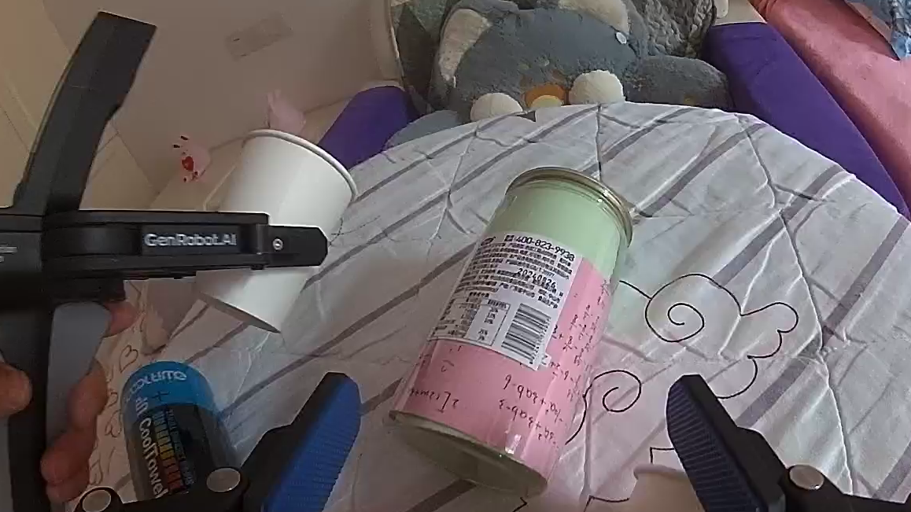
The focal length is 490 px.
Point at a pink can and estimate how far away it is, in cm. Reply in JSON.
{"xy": [487, 403], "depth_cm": 15.4}
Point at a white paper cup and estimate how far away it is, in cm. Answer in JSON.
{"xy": [285, 180], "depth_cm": 21.3}
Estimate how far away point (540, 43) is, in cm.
79.2
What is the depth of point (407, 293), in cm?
29.3
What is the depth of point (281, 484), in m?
0.072
